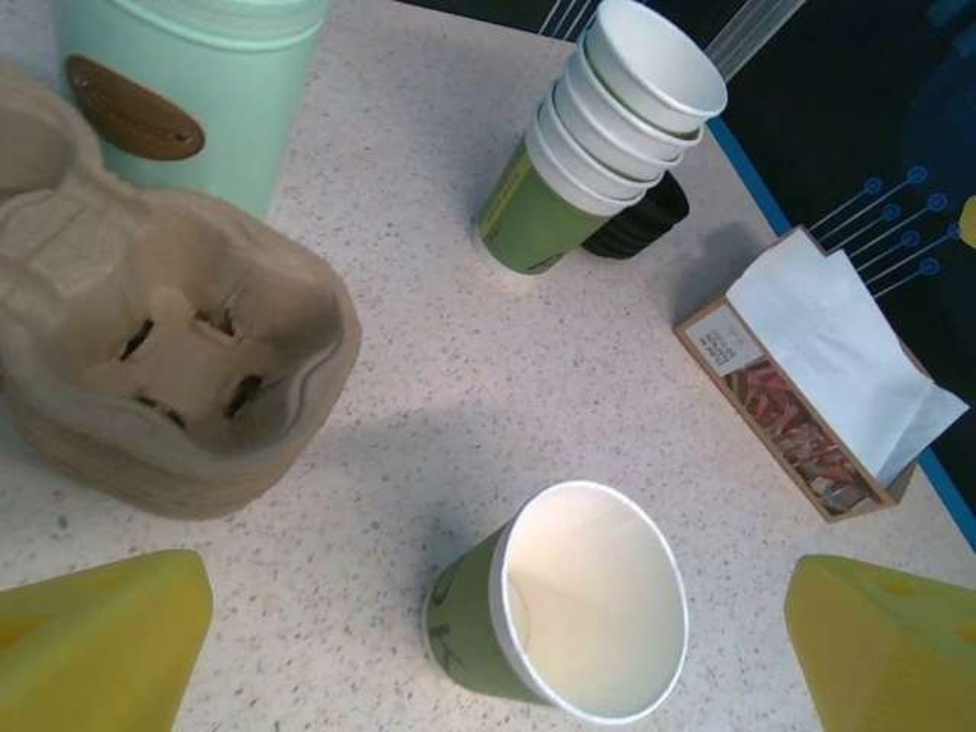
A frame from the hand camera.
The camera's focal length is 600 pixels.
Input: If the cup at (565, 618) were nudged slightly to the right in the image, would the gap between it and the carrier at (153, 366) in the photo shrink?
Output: no
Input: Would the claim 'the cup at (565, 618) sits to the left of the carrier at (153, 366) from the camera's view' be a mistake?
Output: yes
